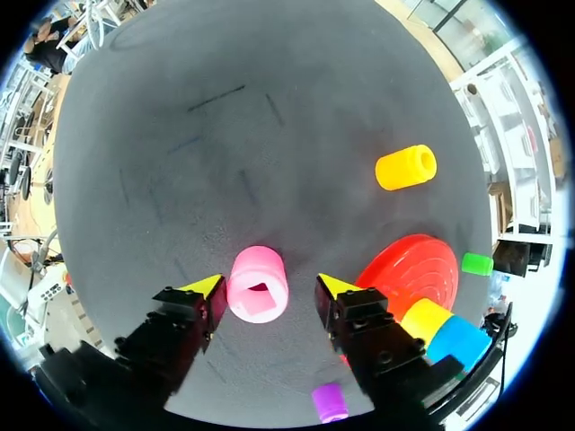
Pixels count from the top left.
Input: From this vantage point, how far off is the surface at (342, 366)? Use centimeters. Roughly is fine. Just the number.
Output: 15
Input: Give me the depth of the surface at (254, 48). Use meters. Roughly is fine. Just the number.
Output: 0.14
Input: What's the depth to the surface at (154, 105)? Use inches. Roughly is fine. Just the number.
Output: 5
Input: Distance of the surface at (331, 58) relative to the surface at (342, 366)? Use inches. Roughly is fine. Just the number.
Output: 13
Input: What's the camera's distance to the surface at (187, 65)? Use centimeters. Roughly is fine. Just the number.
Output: 14
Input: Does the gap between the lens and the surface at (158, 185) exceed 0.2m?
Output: nope
